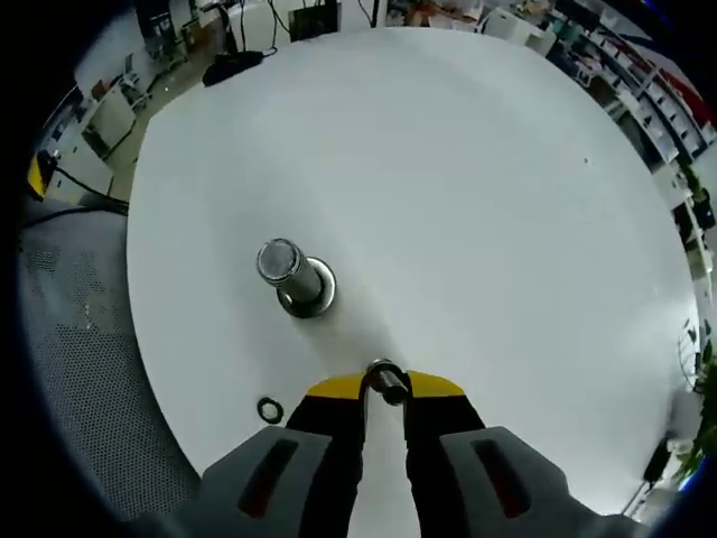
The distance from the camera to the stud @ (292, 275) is 9 centimetres.
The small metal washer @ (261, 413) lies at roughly 12 centimetres from the camera.
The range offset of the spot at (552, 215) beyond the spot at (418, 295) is 3 centimetres.
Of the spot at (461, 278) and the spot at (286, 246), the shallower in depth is the spot at (286, 246).
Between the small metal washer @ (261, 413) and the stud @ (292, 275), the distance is 11 centimetres.
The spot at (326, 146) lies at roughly 18 centimetres from the camera.
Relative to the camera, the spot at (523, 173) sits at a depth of 20 centimetres.
